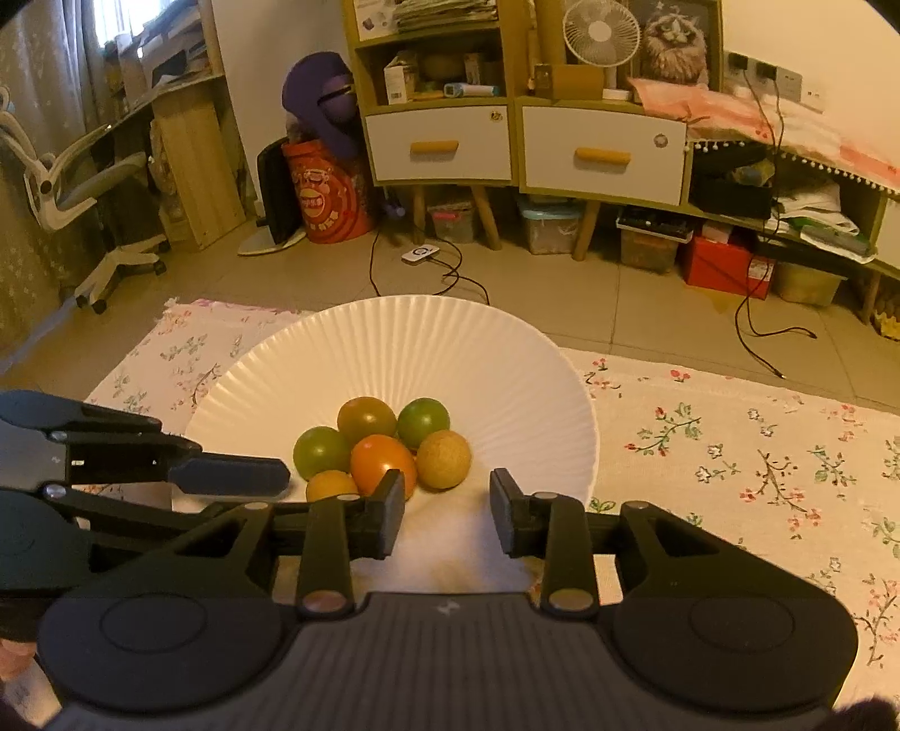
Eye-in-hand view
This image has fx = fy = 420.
the pale round fruit at <445, 455> span across (cm):
2.6
distance from camera to the white ribbed plate (cm):
22.0
depth to the pale round fruit at <445, 455> (cm):
18.8
lens-to-floral cloth at <795, 478> distance (cm):
17.1
